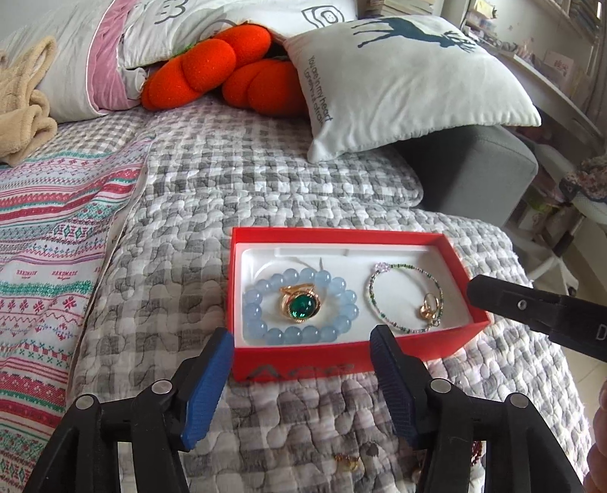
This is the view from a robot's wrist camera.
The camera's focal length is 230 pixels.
The estimated depth of the red box at column 341, row 366 from the camera is 17 centimeters.
The actual distance between the orange plush at column 227, row 72 and the red box at column 341, row 366 is close to 62 centimeters.
Of the white deer pillow at column 402, row 83 and the green stone at column 299, row 305, the one sitting further away is the white deer pillow.
The distance between the camera and the orange plush at column 227, row 72 comes out to 51 centimeters.
The spot at column 310, row 242 appears at a camera distance of 21 centimeters.
Between the spot at column 312, row 219 and the spot at column 231, row 147, the one that lies farther from the camera is the spot at column 231, row 147.
From where the picture was taken, the spot at column 99, row 275 is about 24 centimeters away.
The distance from the camera to the spot at column 313, row 358 is 15 centimeters.
